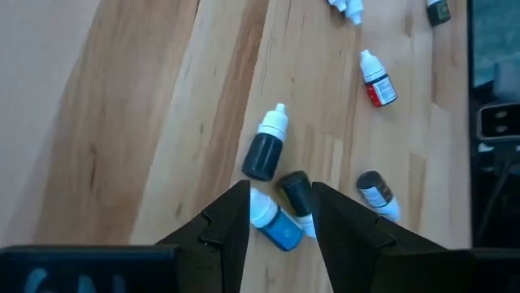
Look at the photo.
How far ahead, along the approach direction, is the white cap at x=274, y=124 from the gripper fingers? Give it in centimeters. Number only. 5.7
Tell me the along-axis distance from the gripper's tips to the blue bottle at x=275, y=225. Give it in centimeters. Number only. 2.7
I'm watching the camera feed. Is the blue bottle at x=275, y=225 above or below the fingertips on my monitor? below
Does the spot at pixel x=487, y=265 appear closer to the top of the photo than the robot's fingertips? no
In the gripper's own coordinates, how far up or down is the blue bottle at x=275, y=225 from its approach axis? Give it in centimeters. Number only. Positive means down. 3.5
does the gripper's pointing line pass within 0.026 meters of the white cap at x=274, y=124 yes
